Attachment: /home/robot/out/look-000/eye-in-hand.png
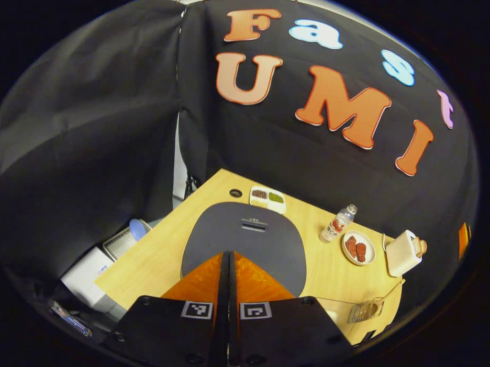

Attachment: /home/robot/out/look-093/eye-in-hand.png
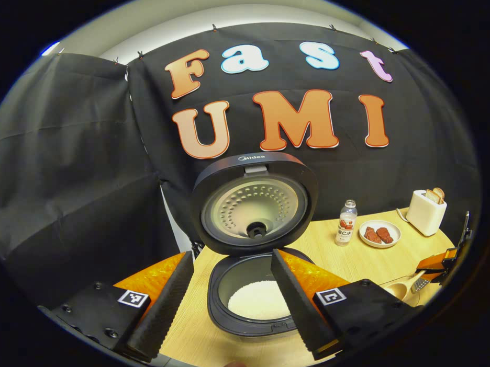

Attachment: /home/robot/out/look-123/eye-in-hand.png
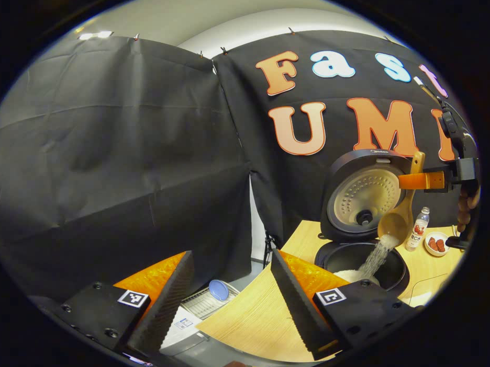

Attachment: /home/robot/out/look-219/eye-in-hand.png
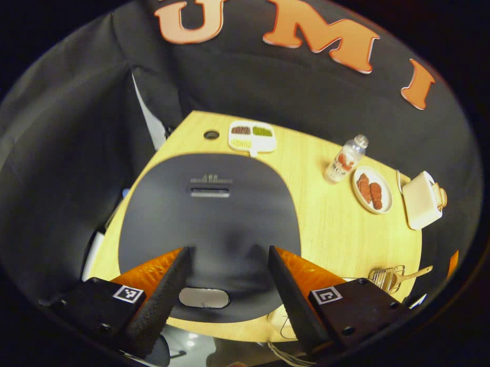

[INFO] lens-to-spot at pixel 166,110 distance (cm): 83.3
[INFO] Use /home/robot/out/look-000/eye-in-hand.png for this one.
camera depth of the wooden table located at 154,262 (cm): 32.5
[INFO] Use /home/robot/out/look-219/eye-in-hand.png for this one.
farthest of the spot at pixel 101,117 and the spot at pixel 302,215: spot at pixel 101,117
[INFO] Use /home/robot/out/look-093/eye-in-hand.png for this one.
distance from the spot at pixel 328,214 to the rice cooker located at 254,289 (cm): 57.6
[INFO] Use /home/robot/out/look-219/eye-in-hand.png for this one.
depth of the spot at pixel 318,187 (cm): 44.1
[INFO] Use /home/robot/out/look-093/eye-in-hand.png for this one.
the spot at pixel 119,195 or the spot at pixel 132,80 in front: spot at pixel 119,195
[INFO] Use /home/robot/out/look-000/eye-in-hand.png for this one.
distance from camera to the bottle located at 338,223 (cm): 50.1
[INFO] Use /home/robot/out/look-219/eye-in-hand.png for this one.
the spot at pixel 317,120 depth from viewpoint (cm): 57.3
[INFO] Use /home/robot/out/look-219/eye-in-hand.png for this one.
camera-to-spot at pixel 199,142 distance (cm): 50.2
